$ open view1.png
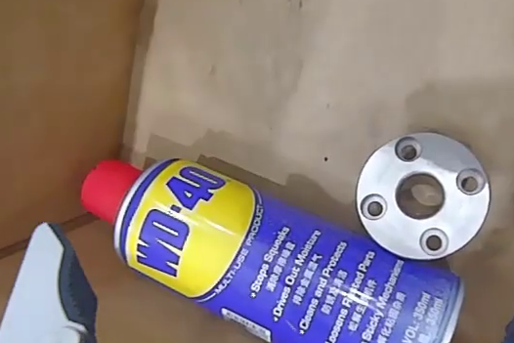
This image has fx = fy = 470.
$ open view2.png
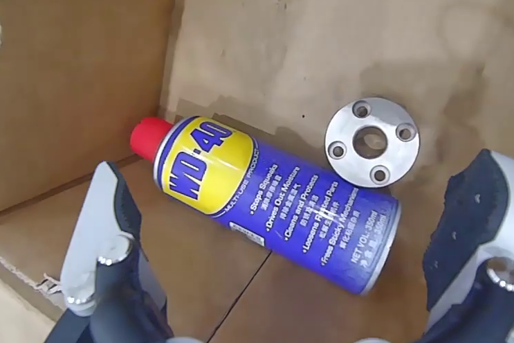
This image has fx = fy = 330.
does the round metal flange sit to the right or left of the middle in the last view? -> Right.
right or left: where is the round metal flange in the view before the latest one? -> Right.
